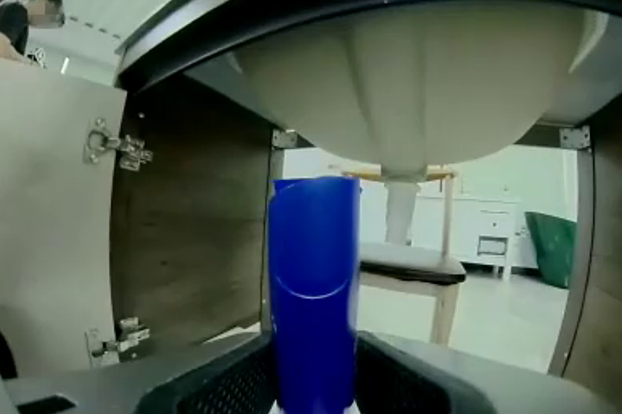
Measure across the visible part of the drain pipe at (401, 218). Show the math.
Real size ≈ 8.8 cm
Edge pixels: (401, 180), (401, 243)
Size in pixels = 243 - 180 = 63 px
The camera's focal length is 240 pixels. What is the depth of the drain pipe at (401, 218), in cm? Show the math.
Distance from the camera = focal length × real size / size in pixels = 240 × 8.8 / 63 = 33.5 cm
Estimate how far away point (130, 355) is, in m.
0.300
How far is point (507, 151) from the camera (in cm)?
227.7
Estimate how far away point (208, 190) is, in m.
0.447
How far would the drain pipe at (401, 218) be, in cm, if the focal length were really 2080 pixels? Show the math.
Distance from the camera = focal length × real size / size in pixels = 2080 × 8.8 / 63 = 290.5 cm
